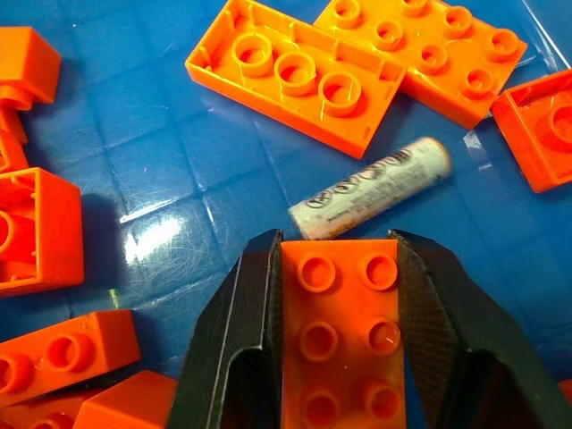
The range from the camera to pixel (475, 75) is 11.4 cm.
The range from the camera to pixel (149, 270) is 10.9 cm.
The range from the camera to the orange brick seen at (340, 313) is 8.7 cm.
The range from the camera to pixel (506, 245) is 10.9 cm.
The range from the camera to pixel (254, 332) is 6.1 cm.
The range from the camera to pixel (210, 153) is 11.7 cm.
